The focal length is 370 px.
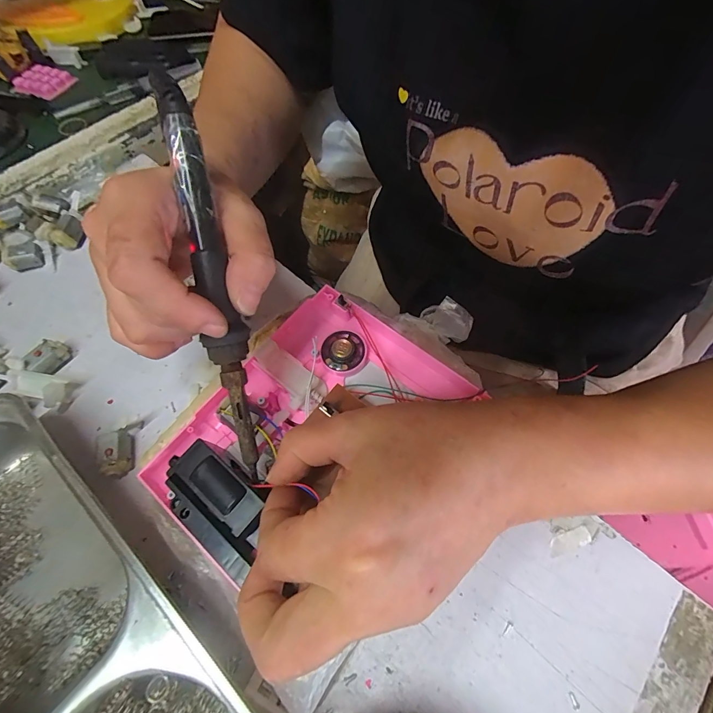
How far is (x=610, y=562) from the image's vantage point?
216 mm

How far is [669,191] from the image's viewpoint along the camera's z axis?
0.152 m

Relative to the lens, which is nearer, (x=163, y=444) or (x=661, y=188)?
(x=661, y=188)

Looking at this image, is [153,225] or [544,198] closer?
[153,225]

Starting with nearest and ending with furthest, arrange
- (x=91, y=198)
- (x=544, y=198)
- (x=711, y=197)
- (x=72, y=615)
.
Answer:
(x=711, y=197), (x=544, y=198), (x=72, y=615), (x=91, y=198)

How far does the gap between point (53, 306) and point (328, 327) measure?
24.7 cm

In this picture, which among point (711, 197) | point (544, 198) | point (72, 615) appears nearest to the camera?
point (711, 197)

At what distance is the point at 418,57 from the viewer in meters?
0.181

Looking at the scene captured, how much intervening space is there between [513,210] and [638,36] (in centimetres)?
7.8

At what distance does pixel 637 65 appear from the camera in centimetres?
13.4

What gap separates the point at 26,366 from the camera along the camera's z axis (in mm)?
270

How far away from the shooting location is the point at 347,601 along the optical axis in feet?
0.405

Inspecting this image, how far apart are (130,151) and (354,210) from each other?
42.2 centimetres

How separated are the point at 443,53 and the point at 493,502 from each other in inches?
8.07

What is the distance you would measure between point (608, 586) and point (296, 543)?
197 millimetres

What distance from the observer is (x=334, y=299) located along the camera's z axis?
249mm

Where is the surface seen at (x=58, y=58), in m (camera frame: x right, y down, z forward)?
(-0.374, -0.374, 0.462)

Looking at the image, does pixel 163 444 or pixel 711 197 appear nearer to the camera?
pixel 711 197

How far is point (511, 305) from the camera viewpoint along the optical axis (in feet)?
0.986

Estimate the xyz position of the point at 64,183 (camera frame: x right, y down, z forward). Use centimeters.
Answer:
(-29.2, -17.3, 36.9)

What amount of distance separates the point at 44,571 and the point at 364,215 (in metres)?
0.694

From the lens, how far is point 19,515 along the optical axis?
0.757ft

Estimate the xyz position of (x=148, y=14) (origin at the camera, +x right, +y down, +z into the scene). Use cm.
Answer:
(-29.0, -47.7, 51.1)
